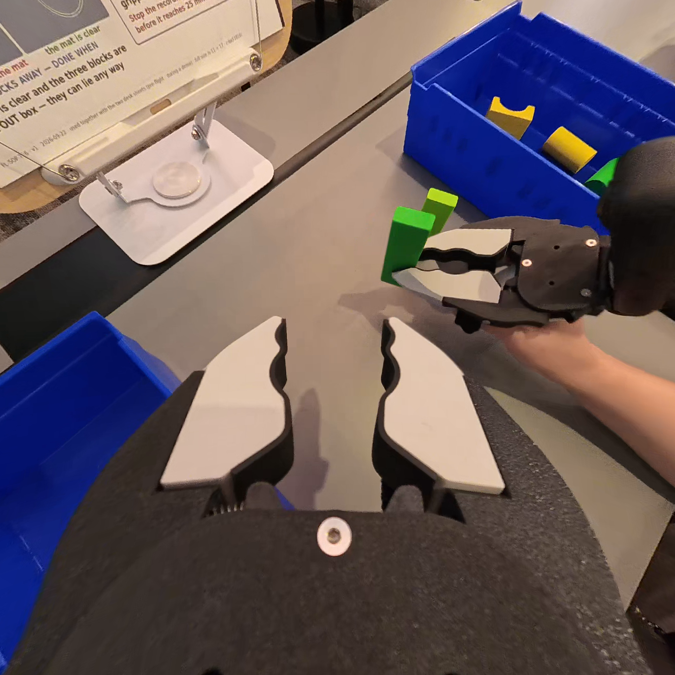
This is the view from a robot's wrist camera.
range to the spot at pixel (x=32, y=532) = 10.2 inches
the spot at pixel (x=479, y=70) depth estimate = 16.2 inches
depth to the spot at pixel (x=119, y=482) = 2.4 inches
